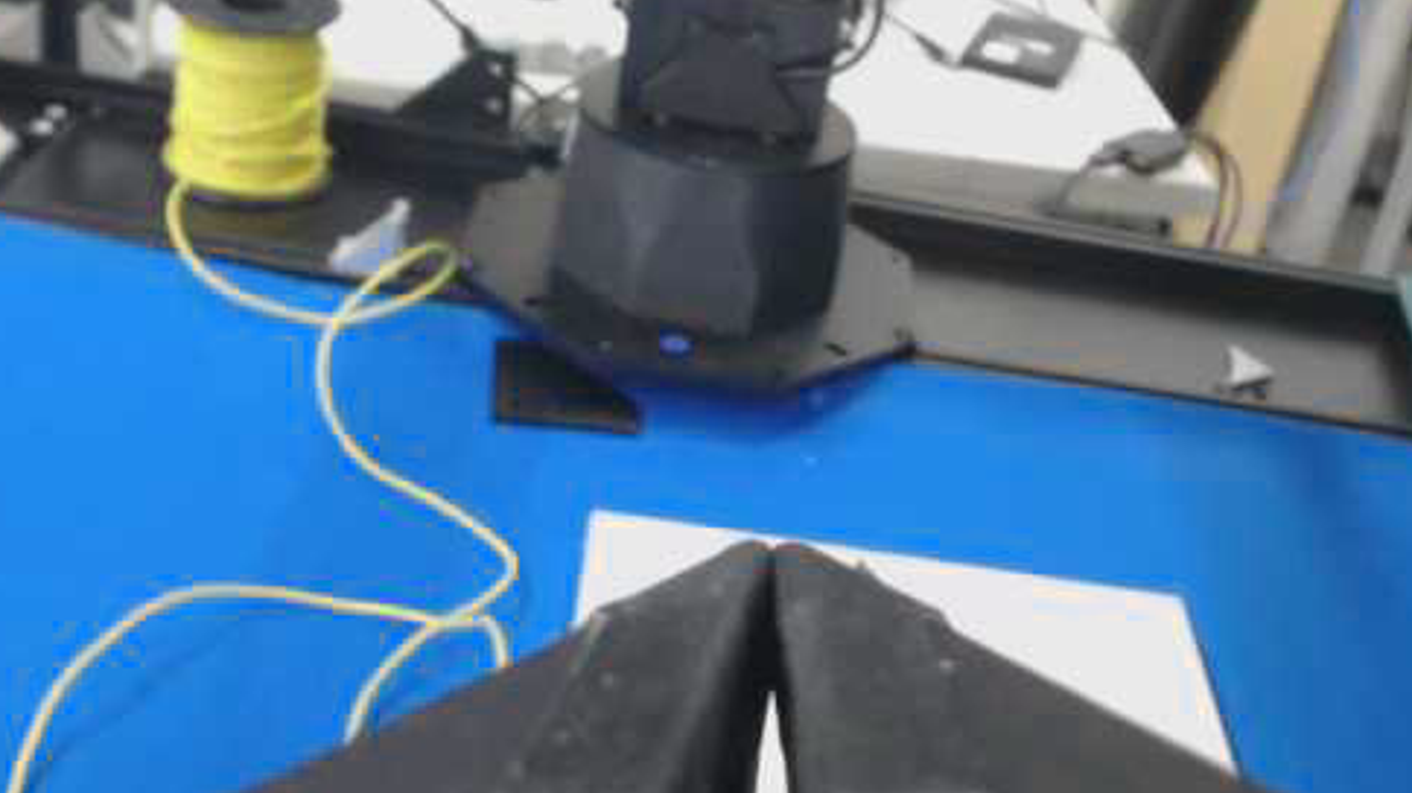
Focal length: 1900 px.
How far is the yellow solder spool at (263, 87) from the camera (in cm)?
76.5
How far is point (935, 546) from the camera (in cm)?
67.1
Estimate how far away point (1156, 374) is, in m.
0.830
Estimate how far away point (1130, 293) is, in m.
0.900
